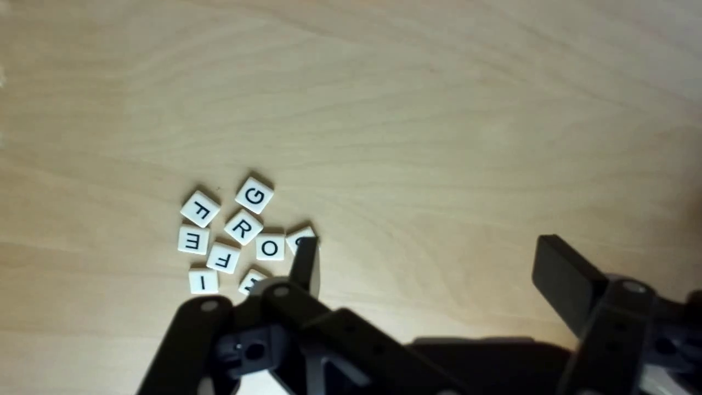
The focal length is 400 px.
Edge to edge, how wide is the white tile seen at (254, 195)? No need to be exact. 19 mm
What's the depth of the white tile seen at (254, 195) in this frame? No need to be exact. 259 mm
